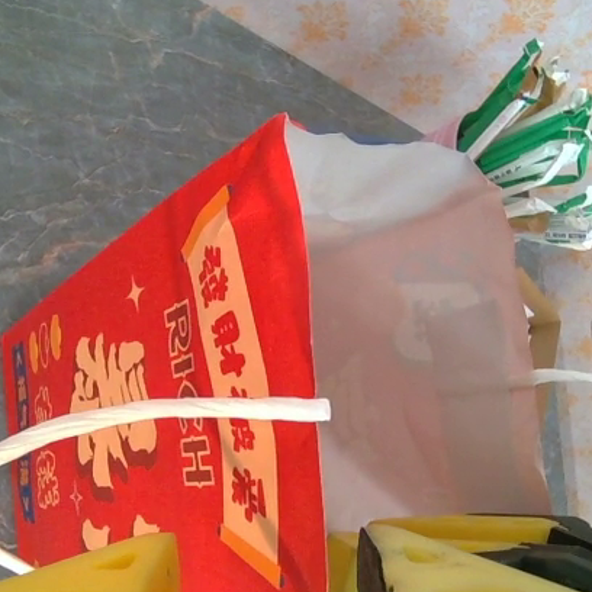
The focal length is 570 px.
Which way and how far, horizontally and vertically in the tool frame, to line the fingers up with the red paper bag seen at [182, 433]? left 26 mm, down 29 mm
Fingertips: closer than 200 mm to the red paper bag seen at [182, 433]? yes
